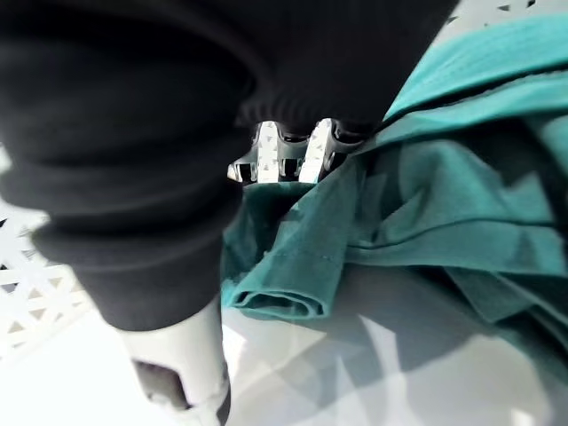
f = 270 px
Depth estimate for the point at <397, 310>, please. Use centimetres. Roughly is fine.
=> Depth: 13 cm.
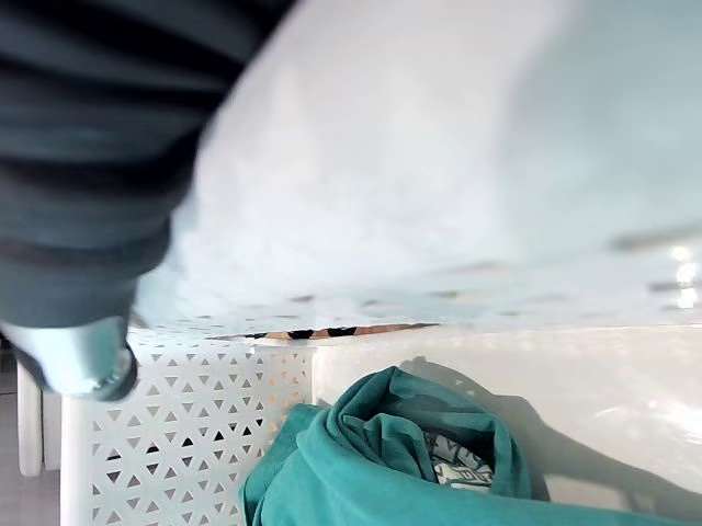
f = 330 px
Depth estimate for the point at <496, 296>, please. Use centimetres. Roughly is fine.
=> Depth: 6 cm.
